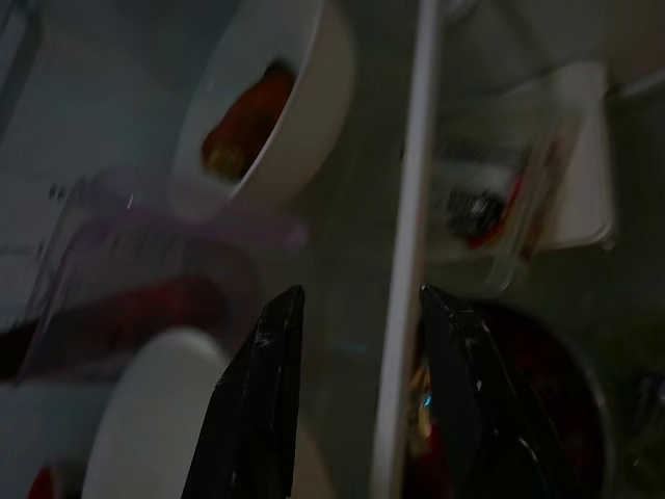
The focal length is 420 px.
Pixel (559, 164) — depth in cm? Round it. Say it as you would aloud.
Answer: thirty centimetres
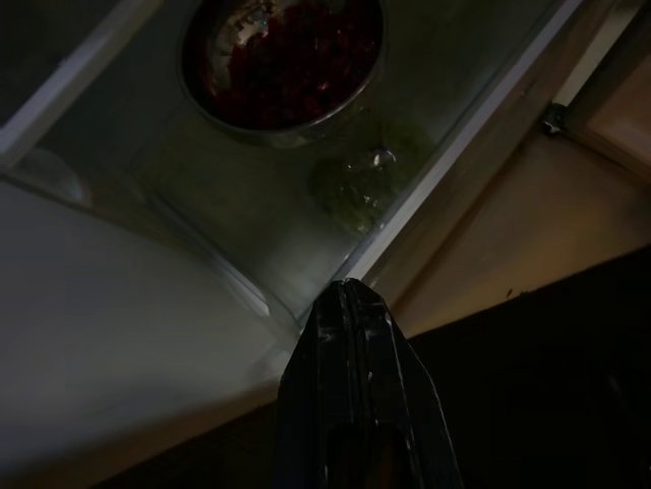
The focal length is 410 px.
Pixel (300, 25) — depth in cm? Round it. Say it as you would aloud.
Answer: thirty-seven centimetres
